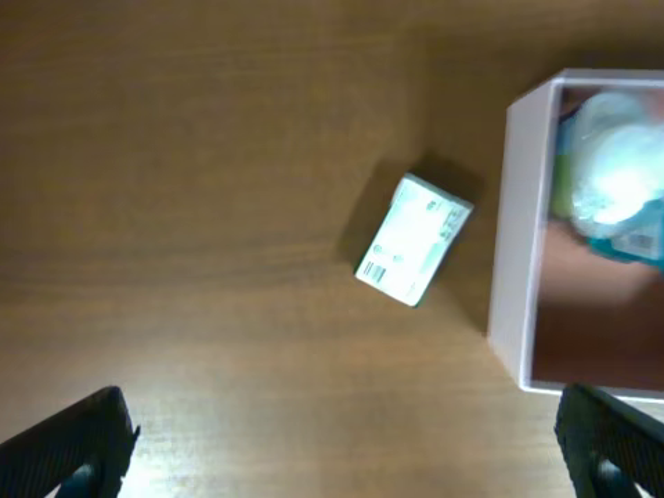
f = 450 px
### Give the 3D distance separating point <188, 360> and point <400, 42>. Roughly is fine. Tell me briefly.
A string stretched from point <188, 360> to point <400, 42> would measure 32 cm.

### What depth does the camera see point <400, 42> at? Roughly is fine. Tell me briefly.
Relative to the camera, point <400, 42> sits at a depth of 34 cm.

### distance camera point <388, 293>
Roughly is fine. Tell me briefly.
Point <388, 293> appears at a camera distance of 34 cm.

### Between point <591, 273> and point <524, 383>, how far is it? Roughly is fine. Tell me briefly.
Going straight from point <524, 383> to point <591, 273> covers 13 cm.

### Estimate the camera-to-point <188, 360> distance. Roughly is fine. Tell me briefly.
The camera sees point <188, 360> at a depth of 40 cm.

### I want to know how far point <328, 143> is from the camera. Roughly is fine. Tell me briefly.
In camera coordinates, point <328, 143> has a depth of 36 cm.

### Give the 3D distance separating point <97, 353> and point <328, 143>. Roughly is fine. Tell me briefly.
The vector from point <97, 353> to point <328, 143> has a length of 28 cm.

